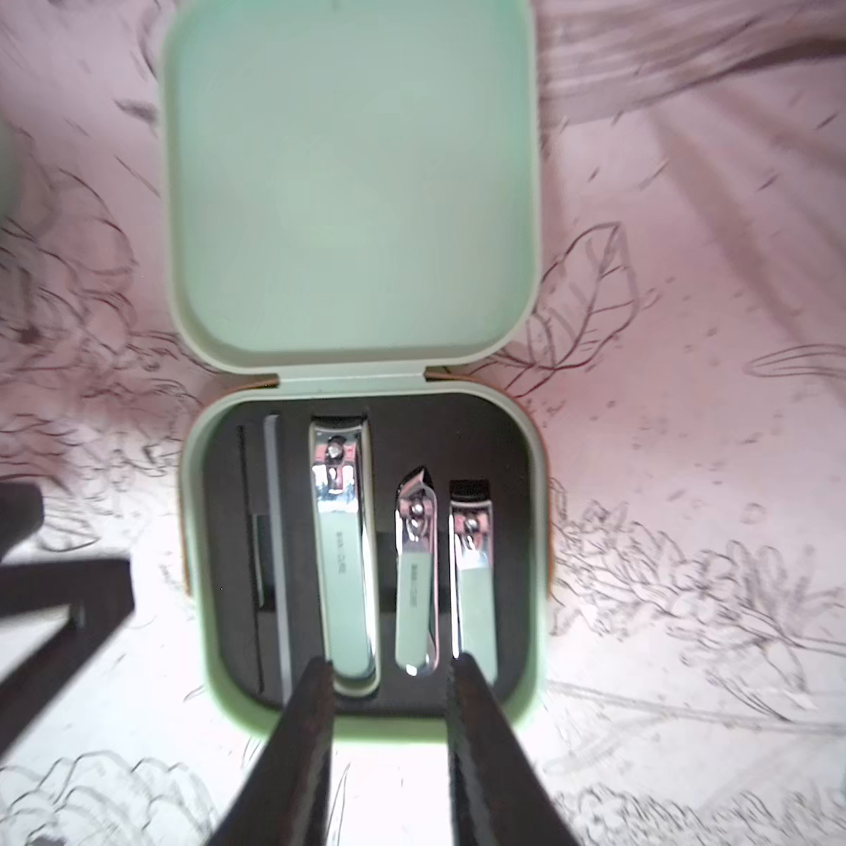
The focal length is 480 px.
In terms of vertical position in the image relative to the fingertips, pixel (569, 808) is further down.
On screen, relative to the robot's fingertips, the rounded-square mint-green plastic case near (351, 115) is higher.
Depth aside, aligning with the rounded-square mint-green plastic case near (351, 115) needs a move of 0.5 inches to the left and 3.9 inches up.
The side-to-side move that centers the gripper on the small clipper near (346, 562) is 0.6 inches to the left.
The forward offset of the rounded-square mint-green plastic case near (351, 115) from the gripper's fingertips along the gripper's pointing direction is 4.0 inches.
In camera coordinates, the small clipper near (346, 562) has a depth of 5.8 inches.
